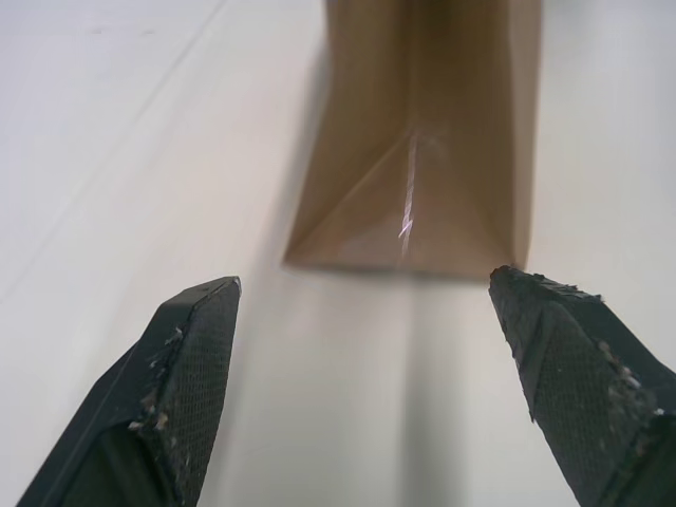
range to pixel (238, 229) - 21.6 cm
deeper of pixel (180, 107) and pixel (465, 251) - pixel (180, 107)
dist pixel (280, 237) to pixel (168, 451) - 15.5 cm
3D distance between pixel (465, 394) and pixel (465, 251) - 6.9 cm
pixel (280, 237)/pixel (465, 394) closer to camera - pixel (465, 394)
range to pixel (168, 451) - 6.1 cm
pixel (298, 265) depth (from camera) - 20.1 cm
